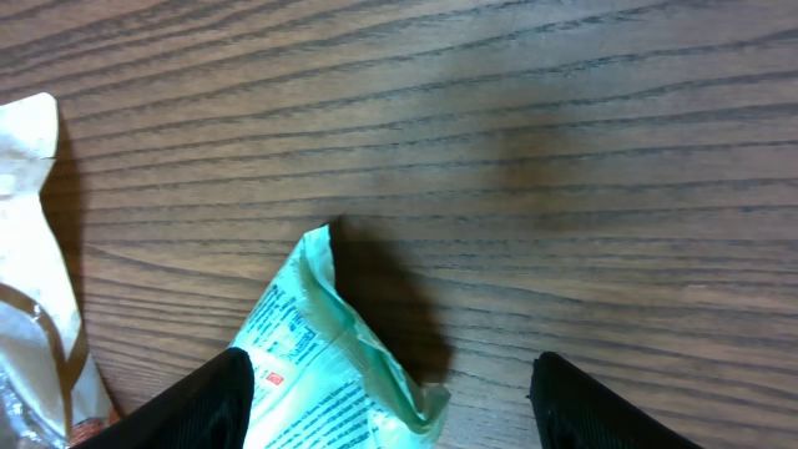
To point right at the teal packet at x=339, y=399, I need to shift 17 mm to the left and 29 mm down.
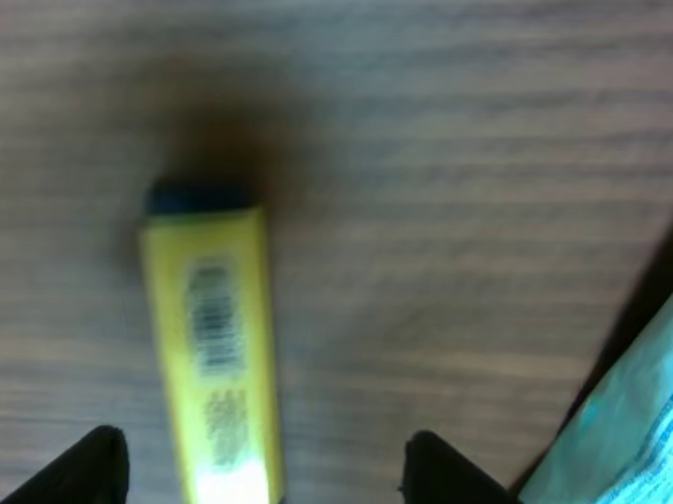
To point right at the yellow highlighter at x=204, y=244, I need to shift 13 mm to the left and 32 mm up.
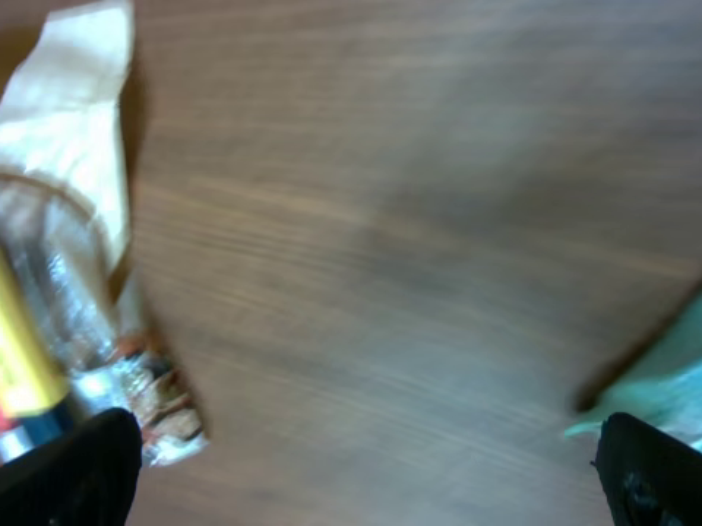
To point right at the packet at x=15, y=88, I need to shift 137 mm to the left and 57 mm up.
